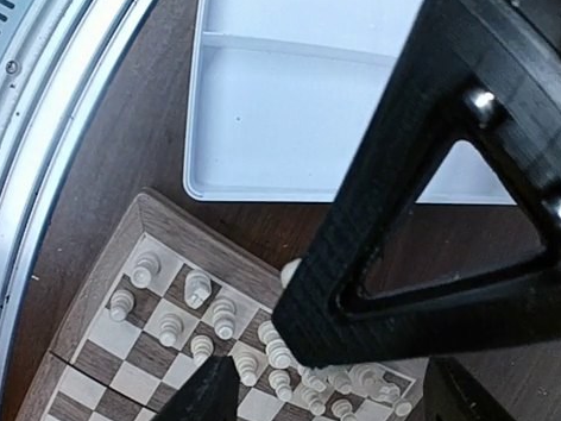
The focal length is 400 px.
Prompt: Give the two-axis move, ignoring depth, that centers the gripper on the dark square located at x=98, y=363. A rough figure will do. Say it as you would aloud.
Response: left: one hundred sixty-three millimetres; down: one hundred thirty-six millimetres

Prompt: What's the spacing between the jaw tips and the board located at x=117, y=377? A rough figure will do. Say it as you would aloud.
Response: two hundred thirty-one millimetres

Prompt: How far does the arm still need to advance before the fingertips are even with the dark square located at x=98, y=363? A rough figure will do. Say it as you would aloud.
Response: ninety-three millimetres

